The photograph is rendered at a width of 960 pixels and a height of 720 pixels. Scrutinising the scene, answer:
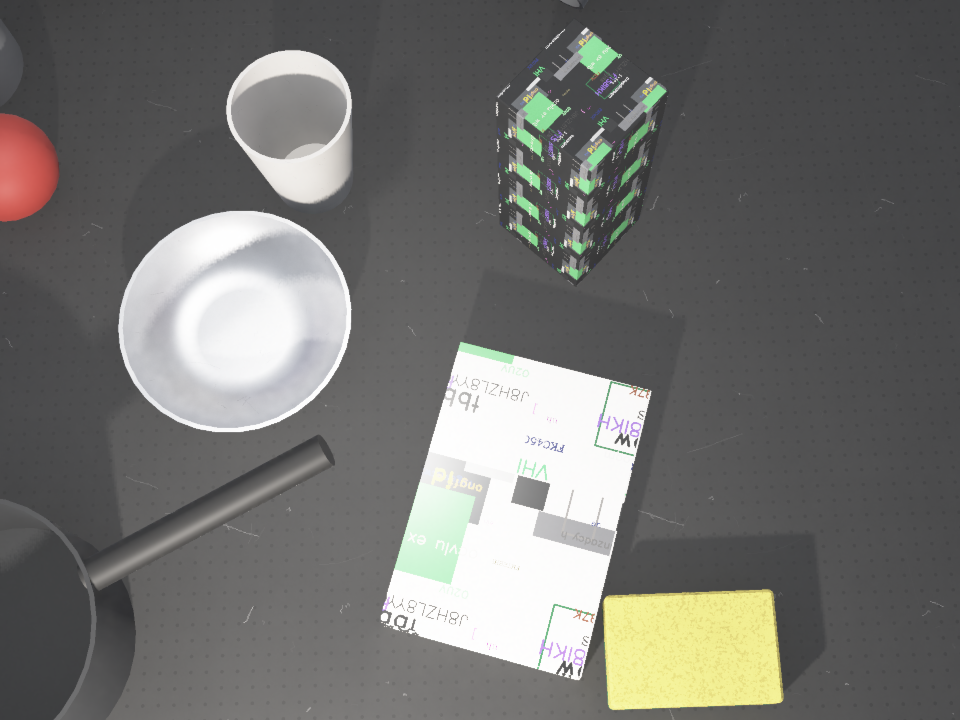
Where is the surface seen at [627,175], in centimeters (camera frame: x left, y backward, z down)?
(-9.5, -83.6, -11.9)

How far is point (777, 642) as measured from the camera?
2.764ft

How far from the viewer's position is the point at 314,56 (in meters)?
0.88

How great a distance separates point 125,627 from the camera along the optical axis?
859mm

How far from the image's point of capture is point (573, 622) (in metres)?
0.85

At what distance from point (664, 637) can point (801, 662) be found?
100mm

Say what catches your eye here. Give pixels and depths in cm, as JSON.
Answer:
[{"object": "box", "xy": [576, 149], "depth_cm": 76.2}, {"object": "sponge", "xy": [691, 649], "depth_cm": 84.1}]

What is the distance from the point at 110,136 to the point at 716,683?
23.54 inches

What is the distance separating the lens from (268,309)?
944mm

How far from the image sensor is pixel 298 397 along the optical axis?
0.91 m

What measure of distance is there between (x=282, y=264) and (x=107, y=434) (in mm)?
174

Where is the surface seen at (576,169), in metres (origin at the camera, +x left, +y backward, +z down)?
(-0.057, -0.769, -0.113)

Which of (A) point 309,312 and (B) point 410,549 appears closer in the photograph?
(B) point 410,549

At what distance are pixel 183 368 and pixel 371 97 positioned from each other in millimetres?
253

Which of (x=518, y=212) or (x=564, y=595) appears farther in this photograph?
(x=518, y=212)

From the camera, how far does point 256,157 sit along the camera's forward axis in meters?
0.86

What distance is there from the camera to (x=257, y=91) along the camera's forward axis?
899 millimetres

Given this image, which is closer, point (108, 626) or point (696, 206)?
point (108, 626)
